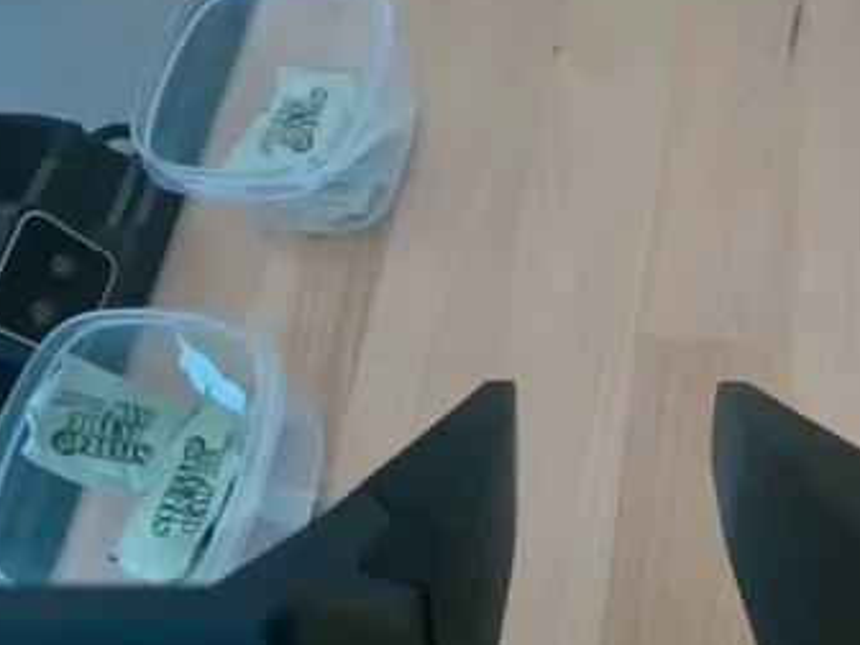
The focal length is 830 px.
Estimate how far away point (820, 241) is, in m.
0.26
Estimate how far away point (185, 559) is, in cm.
24.3
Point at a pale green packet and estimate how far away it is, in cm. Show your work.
Position in the image: (103, 426)
Opposite edges: (78, 481), (124, 379)
Span in the image = √((124 - 78)² + (481 - 379)²) = 112 px
Physical span ≈ 3.2 cm
Depth = focal length · physical span / span in the image = 830 · 3.2 / 112 = 23.7 cm
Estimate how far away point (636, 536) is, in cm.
23.3
